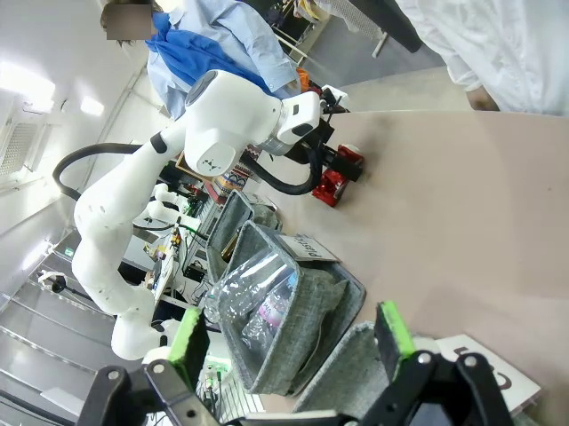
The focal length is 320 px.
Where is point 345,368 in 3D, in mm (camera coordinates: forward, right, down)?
(331, 68, 169)

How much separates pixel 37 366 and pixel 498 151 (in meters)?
3.248

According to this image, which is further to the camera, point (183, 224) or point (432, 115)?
point (183, 224)

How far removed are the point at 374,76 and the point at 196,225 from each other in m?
1.912

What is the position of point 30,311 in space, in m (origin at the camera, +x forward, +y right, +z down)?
(2.535, -2.703, 0.986)

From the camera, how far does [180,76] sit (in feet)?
3.481

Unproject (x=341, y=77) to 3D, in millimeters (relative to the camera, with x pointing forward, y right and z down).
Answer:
(3069, 585, -1467)

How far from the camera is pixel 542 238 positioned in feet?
0.805

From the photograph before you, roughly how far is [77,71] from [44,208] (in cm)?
184.5

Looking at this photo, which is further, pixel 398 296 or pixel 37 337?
pixel 37 337

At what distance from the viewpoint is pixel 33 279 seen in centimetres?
304.2

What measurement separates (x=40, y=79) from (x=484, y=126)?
3112 mm

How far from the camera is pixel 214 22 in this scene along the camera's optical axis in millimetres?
1025

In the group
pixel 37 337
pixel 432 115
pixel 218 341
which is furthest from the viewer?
pixel 37 337

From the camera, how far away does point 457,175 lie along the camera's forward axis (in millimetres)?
381

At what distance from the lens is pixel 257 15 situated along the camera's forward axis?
3.285 ft

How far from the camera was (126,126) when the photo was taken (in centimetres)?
554.7

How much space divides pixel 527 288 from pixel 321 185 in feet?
1.398

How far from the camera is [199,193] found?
272.7 centimetres

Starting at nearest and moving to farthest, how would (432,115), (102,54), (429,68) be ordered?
(432,115), (429,68), (102,54)

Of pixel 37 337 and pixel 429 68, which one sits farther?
pixel 37 337

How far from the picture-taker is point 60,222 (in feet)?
13.658

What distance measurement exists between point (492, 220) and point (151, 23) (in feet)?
4.156
